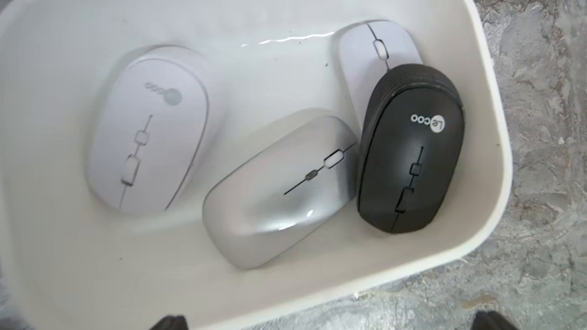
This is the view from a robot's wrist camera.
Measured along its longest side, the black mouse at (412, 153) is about 3.8 inches.
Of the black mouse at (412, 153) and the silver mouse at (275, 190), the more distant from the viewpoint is the silver mouse.
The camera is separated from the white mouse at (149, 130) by 6.8 inches.
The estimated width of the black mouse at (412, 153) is 2.2 inches.
